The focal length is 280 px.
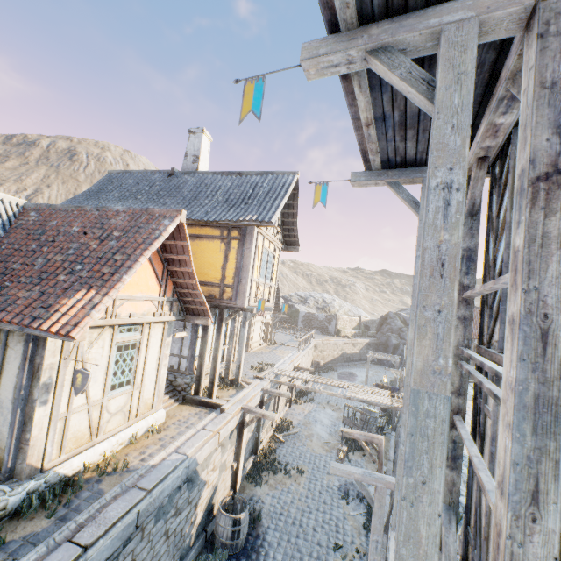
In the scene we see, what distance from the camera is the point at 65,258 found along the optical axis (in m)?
6.43

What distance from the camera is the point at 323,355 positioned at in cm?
3447

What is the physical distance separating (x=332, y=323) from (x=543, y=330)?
40.5 metres

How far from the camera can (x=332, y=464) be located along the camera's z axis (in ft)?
25.1

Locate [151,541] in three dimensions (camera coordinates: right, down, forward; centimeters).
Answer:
(-282, 569, 612)

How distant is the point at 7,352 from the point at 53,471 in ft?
8.51

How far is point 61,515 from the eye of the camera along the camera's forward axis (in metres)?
5.13

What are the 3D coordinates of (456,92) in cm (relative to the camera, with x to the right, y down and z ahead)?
(134, -143, 214)

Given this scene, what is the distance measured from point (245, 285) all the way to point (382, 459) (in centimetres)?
766

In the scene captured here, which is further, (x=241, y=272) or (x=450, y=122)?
(x=241, y=272)

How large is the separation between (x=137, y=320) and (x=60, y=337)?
99.9 inches

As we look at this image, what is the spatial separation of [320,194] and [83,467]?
7959mm

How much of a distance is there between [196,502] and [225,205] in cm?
993

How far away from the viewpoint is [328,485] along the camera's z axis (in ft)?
39.7

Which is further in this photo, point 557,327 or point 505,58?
point 505,58

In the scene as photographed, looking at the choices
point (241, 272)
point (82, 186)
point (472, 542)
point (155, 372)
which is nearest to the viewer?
point (472, 542)

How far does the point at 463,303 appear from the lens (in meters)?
4.30

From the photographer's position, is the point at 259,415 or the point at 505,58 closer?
the point at 505,58

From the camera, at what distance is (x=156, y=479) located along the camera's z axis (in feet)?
20.3

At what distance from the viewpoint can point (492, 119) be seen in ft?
10.4

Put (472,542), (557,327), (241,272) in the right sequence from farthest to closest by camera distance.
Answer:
(241,272), (472,542), (557,327)

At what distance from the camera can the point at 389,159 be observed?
185 inches

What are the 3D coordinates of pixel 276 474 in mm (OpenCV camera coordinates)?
(-174, 8560, 12367)
